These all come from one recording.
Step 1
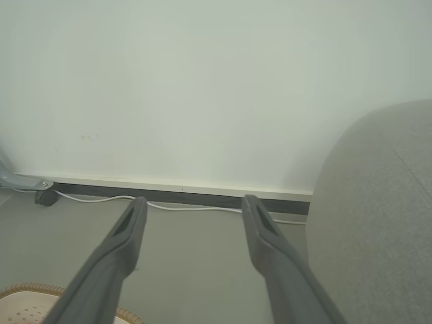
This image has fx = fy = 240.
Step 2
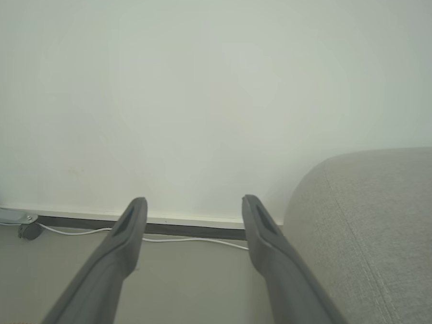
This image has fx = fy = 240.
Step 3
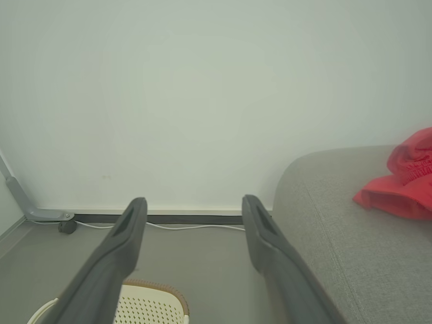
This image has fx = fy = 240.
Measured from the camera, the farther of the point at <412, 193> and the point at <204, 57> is the point at <204, 57>.
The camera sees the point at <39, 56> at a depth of 64.8 centimetres.
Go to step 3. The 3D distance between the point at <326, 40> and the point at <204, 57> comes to 29.2 centimetres.
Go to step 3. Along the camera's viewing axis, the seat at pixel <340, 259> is 29.9 centimetres out.
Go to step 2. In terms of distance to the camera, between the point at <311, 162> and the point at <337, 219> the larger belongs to the point at <311, 162>.
